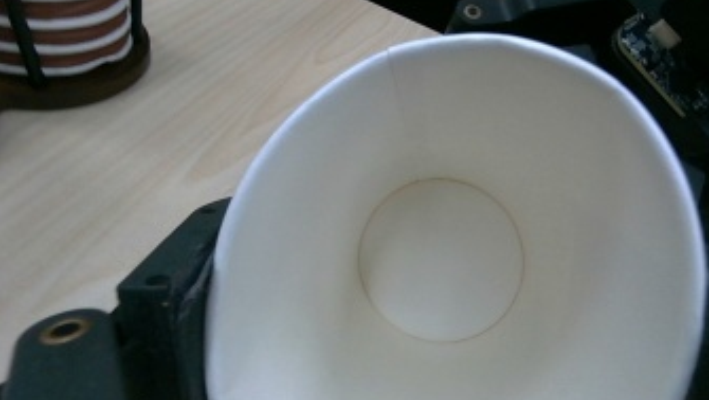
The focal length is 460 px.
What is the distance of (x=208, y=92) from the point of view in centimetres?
28.7

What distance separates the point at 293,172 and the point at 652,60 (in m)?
0.113

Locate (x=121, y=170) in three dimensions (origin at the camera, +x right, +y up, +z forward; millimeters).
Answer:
(-116, 15, 234)

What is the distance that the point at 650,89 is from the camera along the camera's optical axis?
4.98 inches

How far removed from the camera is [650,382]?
0.205 feet

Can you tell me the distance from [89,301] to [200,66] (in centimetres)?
17.0

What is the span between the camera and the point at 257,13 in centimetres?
36.0

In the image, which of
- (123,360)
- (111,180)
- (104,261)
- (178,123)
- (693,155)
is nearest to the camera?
(123,360)

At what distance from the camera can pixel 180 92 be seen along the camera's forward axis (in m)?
0.282

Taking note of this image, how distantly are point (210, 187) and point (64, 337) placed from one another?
18.5 centimetres

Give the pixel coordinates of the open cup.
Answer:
(449, 252)

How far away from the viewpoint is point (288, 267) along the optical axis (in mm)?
87

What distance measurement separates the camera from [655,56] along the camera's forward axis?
0.416 ft

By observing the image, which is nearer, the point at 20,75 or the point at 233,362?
the point at 233,362

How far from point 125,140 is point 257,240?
20.2 centimetres

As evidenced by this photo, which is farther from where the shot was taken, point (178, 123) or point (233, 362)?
point (178, 123)

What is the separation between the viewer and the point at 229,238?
0.242ft

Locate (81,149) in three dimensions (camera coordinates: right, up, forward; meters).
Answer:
(-0.137, 0.026, 0.238)
